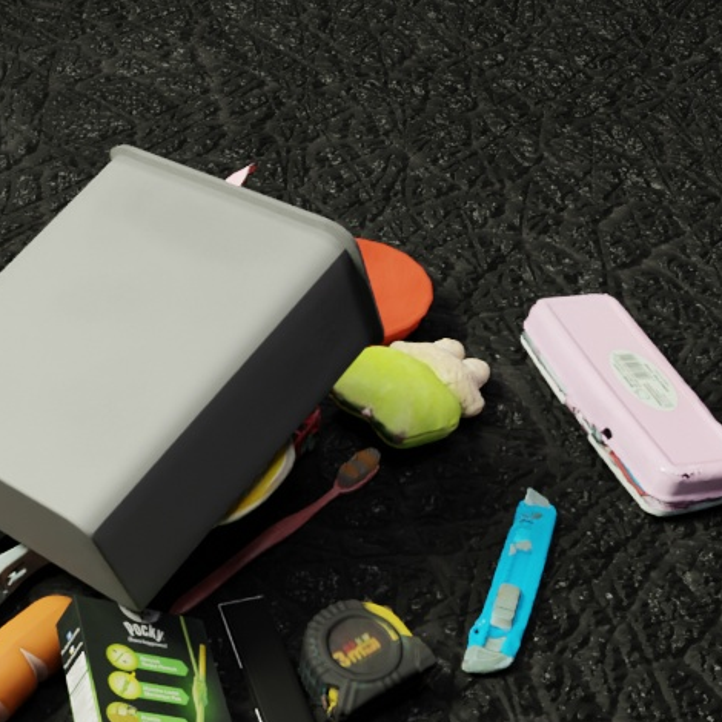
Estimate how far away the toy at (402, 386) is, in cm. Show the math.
Edges: (332, 394), (483, 394)
True size ≈ 10.1 cm
Size in pixels = 483 - 332 = 151 px
Focal length ≈ 1410 px
Distance from the camera = focal length · true size / size in pixels = 1410 · 10.1 / 151 = 94.3 cm
